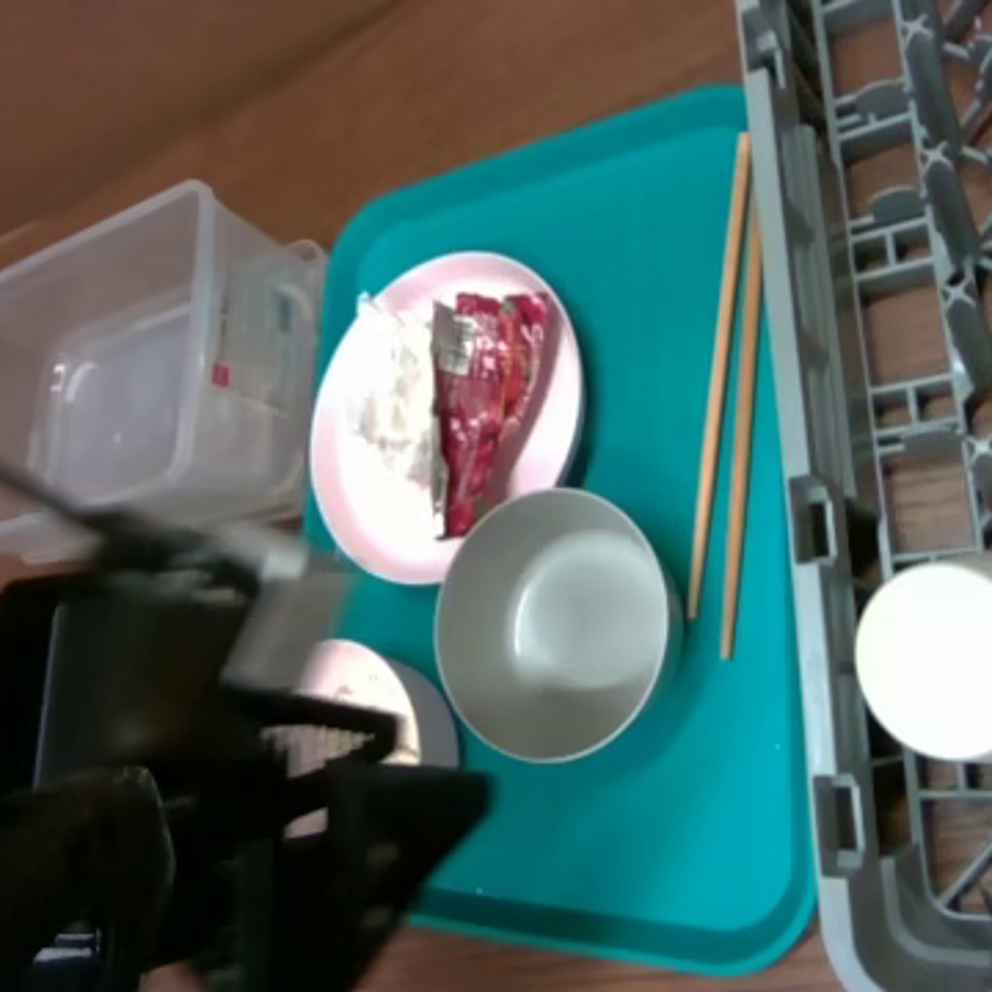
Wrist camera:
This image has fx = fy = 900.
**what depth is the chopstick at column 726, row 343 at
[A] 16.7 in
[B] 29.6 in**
[A] 16.7 in

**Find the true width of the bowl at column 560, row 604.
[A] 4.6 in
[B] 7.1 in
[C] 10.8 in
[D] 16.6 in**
[A] 4.6 in

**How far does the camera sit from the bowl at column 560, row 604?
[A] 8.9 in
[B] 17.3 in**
[B] 17.3 in

